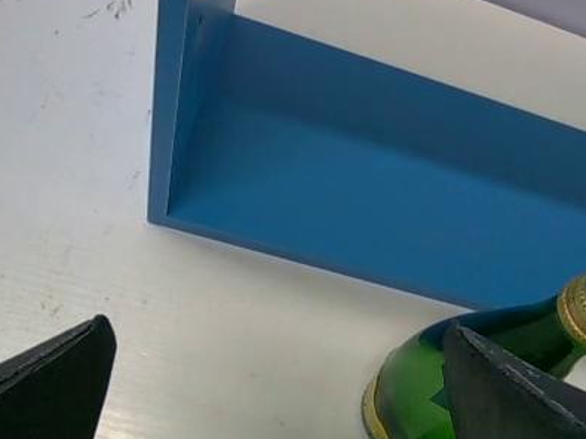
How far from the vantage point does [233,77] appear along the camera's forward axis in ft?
1.460

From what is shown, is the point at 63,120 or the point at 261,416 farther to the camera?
the point at 63,120

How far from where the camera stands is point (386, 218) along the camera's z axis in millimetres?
414

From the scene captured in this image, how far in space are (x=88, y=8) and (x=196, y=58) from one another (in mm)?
195

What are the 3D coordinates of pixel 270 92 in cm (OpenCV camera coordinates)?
(-1.7, -9.5, 44.7)

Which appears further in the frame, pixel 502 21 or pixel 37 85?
pixel 502 21

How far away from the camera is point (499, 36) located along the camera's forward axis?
1.847 ft

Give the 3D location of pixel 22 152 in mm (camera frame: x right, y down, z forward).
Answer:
(-175, -43, 380)

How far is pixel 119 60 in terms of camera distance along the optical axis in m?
0.438

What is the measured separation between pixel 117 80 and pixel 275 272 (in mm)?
183

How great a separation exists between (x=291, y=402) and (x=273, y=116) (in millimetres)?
209

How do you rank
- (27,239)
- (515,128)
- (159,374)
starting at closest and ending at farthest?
(159,374) → (27,239) → (515,128)

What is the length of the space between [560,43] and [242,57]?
33.0 cm

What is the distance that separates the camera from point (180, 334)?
0.343m

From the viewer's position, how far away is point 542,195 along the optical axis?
46.4cm

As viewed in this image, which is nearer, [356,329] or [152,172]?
[152,172]

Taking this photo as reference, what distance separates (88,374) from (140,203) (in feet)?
0.850

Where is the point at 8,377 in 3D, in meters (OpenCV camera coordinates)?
(-0.050, 0.028, 0.101)

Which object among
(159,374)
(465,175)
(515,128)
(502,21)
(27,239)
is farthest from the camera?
(502,21)

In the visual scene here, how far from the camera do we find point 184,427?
0.316 metres

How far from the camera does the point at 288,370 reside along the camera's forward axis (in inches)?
13.68

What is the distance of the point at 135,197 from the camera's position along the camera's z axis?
0.383m

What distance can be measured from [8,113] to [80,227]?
9.9cm
